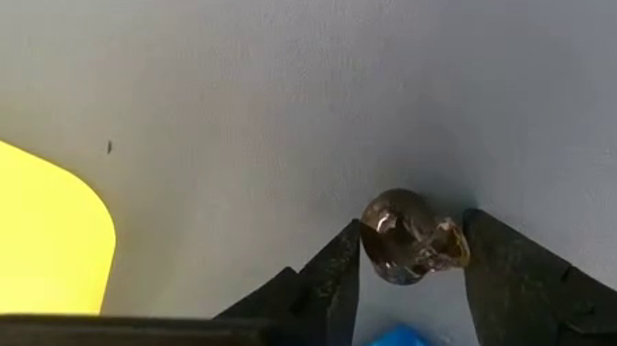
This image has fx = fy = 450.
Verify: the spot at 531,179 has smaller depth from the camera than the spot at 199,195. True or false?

true

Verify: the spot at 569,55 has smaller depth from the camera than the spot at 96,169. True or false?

true

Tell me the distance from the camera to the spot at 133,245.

135 mm

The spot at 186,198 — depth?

123 mm

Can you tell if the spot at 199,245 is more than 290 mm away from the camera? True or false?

false

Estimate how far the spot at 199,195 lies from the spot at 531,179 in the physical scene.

84 mm

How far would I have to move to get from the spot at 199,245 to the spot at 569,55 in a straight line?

105 mm

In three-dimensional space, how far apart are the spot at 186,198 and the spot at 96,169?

25 mm

